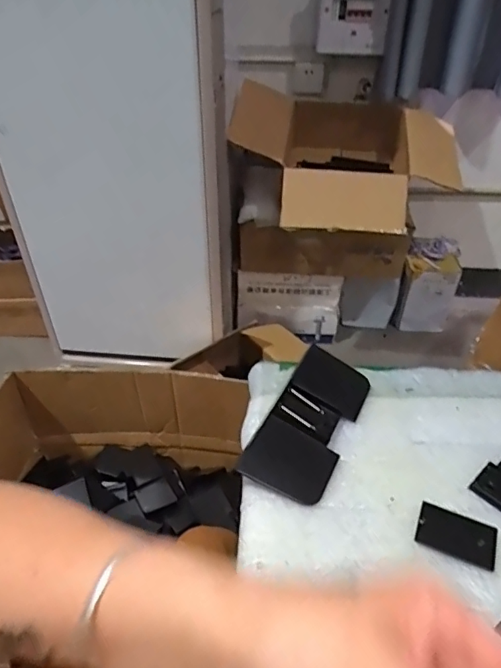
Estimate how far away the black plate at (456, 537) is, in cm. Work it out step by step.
Edge pixels: (417, 521), (495, 551)
Real size ≈ 6.2 cm
Size in the image = sqrt((495 - 417)^2 + (551 - 521)^2) = 84 px
Focal length ≈ 500 px
Distance = focal length * real size / size in the image = 500 * 6.2 / 84 = 36.9 cm
